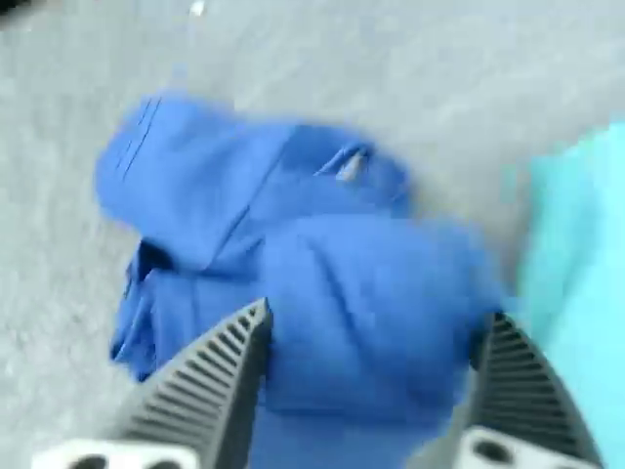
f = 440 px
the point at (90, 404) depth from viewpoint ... 23.9 centimeters
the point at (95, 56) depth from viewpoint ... 24.9 centimeters
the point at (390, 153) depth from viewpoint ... 26.6 centimeters
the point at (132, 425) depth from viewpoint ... 8.0 centimeters
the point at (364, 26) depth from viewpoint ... 26.7 centimeters
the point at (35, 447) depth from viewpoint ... 23.7 centimeters
